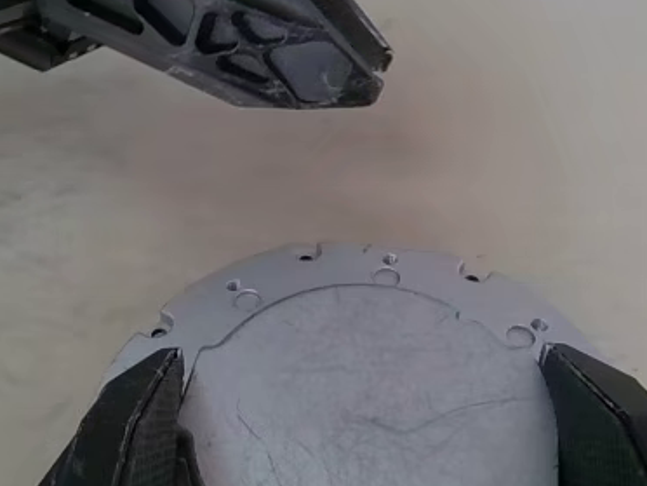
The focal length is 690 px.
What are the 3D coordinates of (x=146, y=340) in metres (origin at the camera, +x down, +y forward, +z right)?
(0.016, 0.112, -0.029)

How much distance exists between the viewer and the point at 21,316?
16.7cm

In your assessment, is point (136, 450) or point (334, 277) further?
point (334, 277)

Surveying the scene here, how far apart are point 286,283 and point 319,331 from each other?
0.042ft

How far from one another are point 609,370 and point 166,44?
0.101 meters

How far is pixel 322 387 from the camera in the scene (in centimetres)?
10.2

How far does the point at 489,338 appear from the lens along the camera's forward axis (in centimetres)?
11.0

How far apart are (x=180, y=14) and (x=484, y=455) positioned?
0.098 m

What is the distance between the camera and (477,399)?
3.96 inches

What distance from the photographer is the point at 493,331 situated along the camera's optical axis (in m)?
0.111

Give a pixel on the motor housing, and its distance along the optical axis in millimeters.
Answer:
(366,453), 94 millimeters

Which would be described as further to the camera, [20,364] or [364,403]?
[20,364]

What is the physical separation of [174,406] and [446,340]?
0.043 metres

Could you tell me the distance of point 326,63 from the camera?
0.135 m

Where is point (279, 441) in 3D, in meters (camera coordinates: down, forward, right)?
(0.028, 0.095, -0.006)

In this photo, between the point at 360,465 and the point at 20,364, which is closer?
the point at 360,465

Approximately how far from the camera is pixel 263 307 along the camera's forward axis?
114 mm

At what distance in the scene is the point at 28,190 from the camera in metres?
0.202
